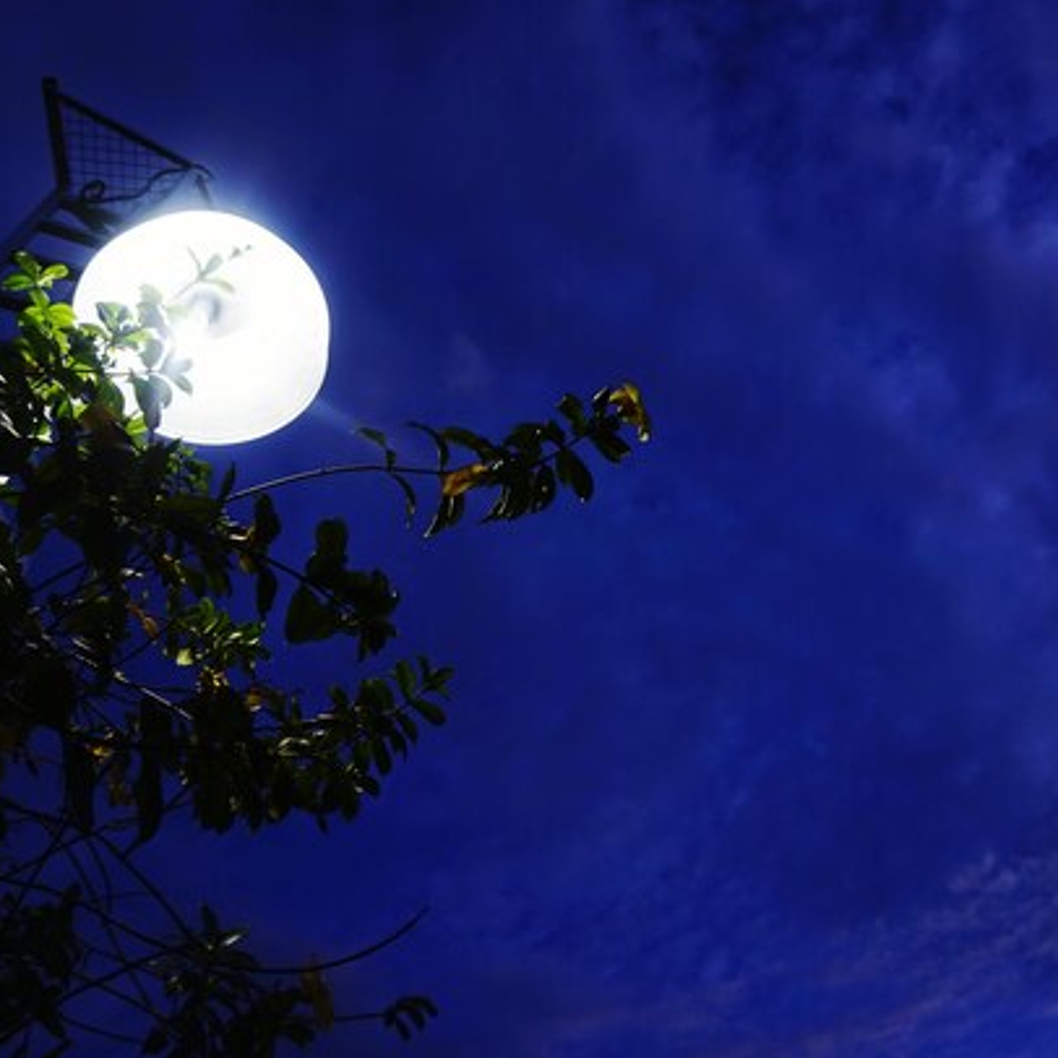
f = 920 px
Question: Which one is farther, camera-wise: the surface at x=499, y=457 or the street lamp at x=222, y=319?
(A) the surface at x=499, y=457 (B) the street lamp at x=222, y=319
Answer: B

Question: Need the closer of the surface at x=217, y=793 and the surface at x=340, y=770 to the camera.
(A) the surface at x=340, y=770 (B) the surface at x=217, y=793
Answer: B

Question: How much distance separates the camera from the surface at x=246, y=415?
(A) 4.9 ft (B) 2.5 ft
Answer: A

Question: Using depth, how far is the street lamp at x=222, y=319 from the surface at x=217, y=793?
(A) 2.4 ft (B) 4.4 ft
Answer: A

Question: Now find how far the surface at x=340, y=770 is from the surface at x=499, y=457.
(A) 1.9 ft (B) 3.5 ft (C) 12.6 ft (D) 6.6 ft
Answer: A

